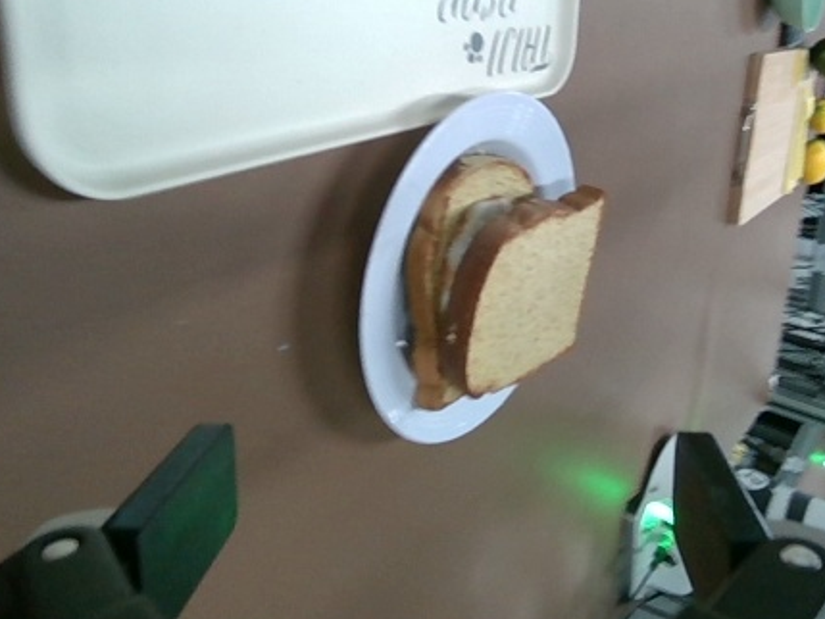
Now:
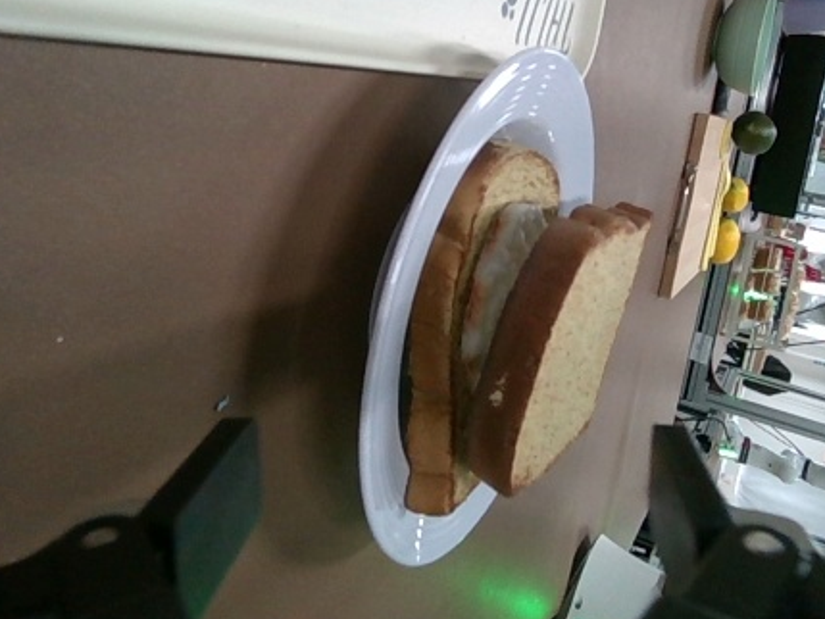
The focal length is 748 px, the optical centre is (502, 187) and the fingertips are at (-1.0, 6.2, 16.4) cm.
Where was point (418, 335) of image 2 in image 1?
[412, 297]
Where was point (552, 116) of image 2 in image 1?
[513, 132]
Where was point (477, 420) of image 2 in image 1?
[446, 351]
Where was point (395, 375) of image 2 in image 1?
[389, 327]
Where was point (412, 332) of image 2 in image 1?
[409, 296]
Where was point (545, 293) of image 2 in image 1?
[475, 272]
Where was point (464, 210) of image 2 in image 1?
[433, 215]
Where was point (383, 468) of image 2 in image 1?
[389, 383]
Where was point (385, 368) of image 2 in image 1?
[378, 324]
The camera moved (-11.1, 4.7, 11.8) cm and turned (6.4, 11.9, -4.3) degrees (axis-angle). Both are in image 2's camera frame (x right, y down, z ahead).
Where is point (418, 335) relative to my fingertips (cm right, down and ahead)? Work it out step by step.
Match in image 1: (412, 297)
Lens distortion: small
Corrected for the turn = (412, 297) rotated by (-6.4, -11.9, 4.3) degrees = (232, 378)
Parallax in x = 232 - 418 = -186 px
Pixels from centre = 232 - 502 = -270 px
Depth = (focal length * move right - pixels from centre * move ahead) / parallax = (748 * (-11.1) - (-270) * 11.8) / (-186) = (-8302.8 - (-3186)) / (-186) = -5116.8 / (-186) = 27.5 cm
Right of the camera = (x - centre x) * depth / focal length = (418 - 502) * 27.5 / 748 = -3.1 cm
Down from the camera = (y - centre y) * depth / focal length = (335 - 187) * 27.5 / 748 = 5.4 cm
Offset = (right, down, depth) - fingertips = (-3.1, 5.4, 27.5) - (-1.0, 6.2, 16.4) = (-2.1, -0.8, 11.1) cm
Is that point where the fingertips would close? no
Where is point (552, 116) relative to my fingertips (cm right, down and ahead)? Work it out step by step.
Match in image 1: (513, 132)
Lens distortion: small
Corrected for the turn = (513, 132) rotated by (-6.4, -11.9, 4.3) degrees = (357, 211)
Parallax in x = 357 - 552 = -195 px
Pixels from centre = 357 - 502 = -145 px
Depth = (focal length * move right - pixels from centre * move ahead) / parallax = (748 * (-11.1) - (-145) * 11.8) / (-195) = (-8302.8 - (-1711)) / (-195) = -6591.8 / (-195) = 33.8 cm
Right of the camera = (x - centre x) * depth / focal length = (552 - 502) * 33.8 / 748 = 2.3 cm
Down from the camera = (y - centre y) * depth / focal length = (116 - 187) * 33.8 / 748 = -3.2 cm
Offset = (right, down, depth) - fingertips = (2.3, -3.2, 33.8) - (-1.0, 6.2, 16.4) = (3.3, -9.4, 17.4) cm
Is that point where the fingertips would close? no
